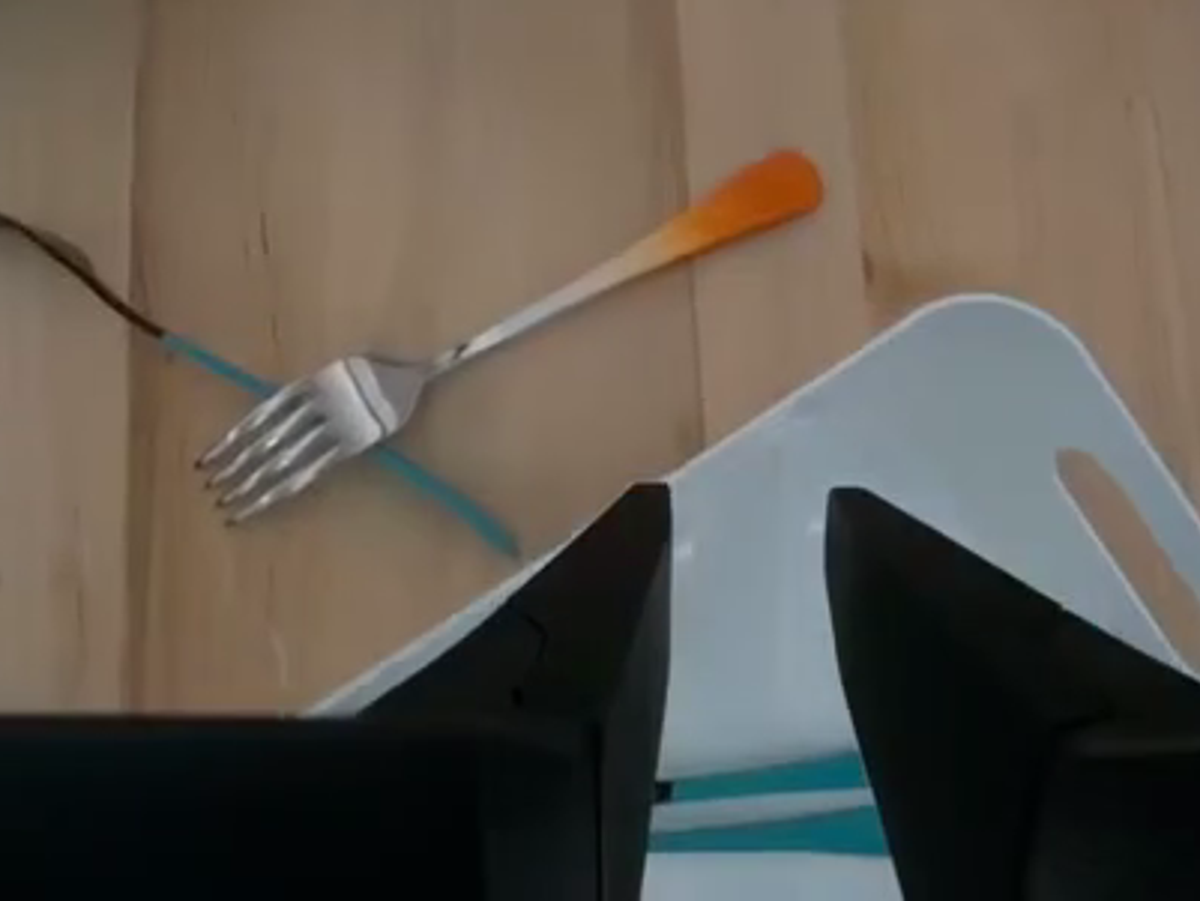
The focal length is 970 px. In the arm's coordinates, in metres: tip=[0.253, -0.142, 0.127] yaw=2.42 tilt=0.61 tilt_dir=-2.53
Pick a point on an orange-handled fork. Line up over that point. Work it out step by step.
Orange-handled fork: pixel (339, 411)
Going straight down, the gripper lands at: (629, 580)
Error right in the image ≈ -0.072 m
Error up in the image ≈ 0.041 m
Image right, in the arm's axes = (cos(yaw), sin(yaw)) = (cos(2.42), sin(2.42)) = (-0.751, 0.661)
Image up, in the arm's axes = (-sin(yaw), cos(yaw)) = (-0.661, -0.751)
Move = error right × image right + error up × image up = -0.072 × (-0.751, 0.661) + 0.041 × (-0.661, -0.751) = (0.027, -0.078) m
Goal = tip + move = (0.253, -0.142) + (0.027, -0.078) = (0.280, -0.220) m
Distance to move = √(0.027² + (-0.078)²) = 0.083 m
Lined up already (within 0.02 m)? 0.083 ≥ 0.02, so no
